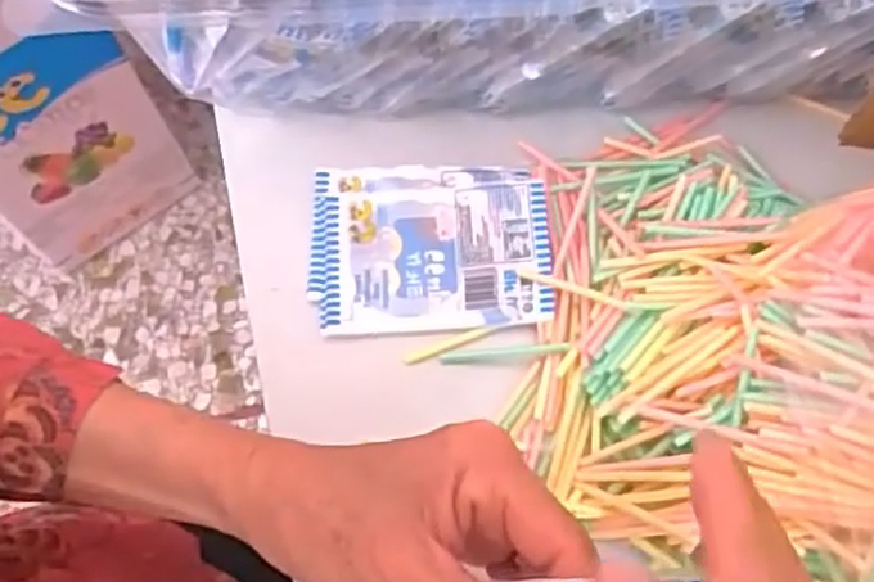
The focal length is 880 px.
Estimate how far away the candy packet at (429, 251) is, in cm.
41.4
